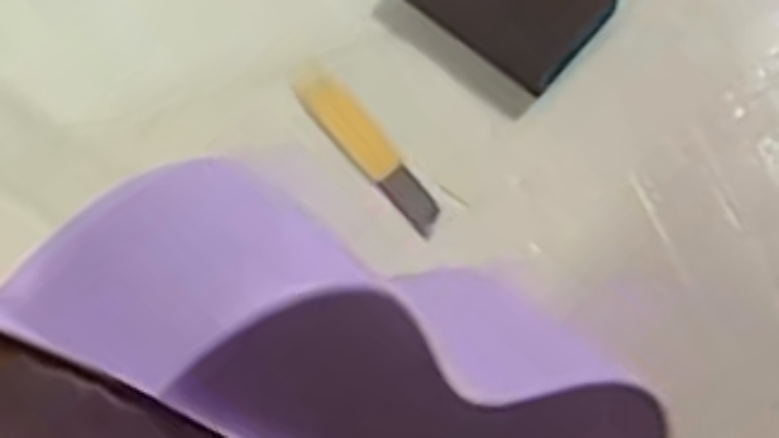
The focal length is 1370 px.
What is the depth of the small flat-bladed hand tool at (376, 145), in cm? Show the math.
Edges: (306, 76), (435, 225)
Actual size parallel to the image plane ≈ 9.8 cm
Size in the image = √((435 − 306)² + (225 − 76)²) = 197 px
Distance from the camera = focal length × actual size ÷ size in the image = 1370 × 9.8 ÷ 197 = 68.2 cm
